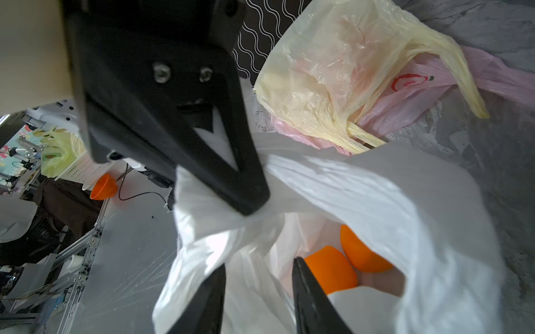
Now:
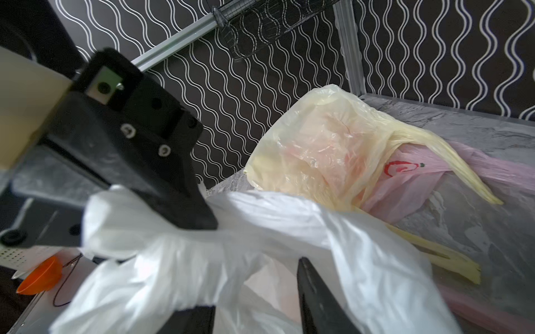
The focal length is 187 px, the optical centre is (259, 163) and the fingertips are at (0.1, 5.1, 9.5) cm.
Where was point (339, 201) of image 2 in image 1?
[337, 118]
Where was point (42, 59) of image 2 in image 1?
out of view
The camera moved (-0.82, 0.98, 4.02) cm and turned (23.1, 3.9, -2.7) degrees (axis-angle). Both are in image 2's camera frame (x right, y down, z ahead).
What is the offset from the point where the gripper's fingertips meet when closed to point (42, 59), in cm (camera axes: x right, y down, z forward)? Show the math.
Same point in image 1: out of view, so can't triangulate
Depth by eye ~ 11.9 cm
Right of the camera ~ -13.8 cm
Down from the camera ~ -6.2 cm
Offset = (right, down, depth) - fingertips = (-13.8, -6.2, 11.9) - (0.1, 5.1, 9.5) = (-13.9, -11.3, 2.4) cm
Between the fingers? no
